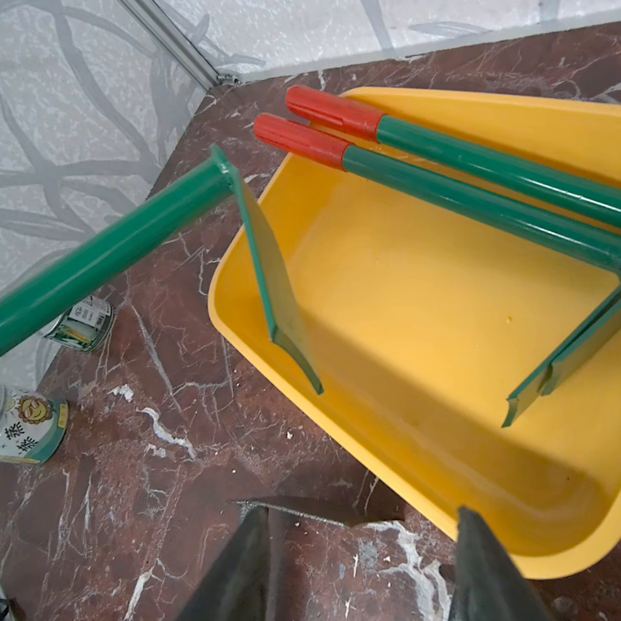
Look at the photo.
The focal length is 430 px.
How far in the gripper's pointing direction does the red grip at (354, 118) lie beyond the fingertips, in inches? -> ~12.9 in.
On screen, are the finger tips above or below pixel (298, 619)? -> Above.
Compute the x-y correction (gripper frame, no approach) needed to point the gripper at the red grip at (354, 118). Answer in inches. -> Left: 0.3 in; up: 1.7 in.
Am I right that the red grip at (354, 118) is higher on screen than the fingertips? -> Yes.
